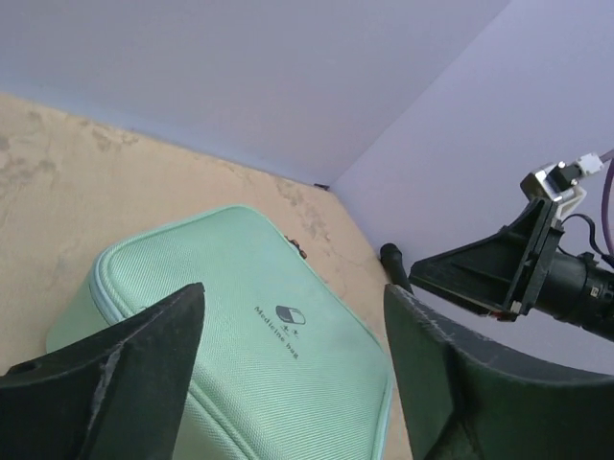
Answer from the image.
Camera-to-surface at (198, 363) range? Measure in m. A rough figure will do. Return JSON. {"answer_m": 0.23}
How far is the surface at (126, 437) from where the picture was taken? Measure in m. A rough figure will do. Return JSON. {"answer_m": 0.09}
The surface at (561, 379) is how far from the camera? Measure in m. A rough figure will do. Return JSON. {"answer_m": 0.06}
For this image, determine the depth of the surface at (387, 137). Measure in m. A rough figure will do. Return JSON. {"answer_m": 0.92}
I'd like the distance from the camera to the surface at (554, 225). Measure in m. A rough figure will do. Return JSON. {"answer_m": 0.29}
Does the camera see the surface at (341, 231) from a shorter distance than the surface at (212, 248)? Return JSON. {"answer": false}
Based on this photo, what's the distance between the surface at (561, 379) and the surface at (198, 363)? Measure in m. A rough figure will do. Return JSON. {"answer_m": 0.21}
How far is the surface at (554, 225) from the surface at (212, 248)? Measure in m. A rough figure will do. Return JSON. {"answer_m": 0.28}
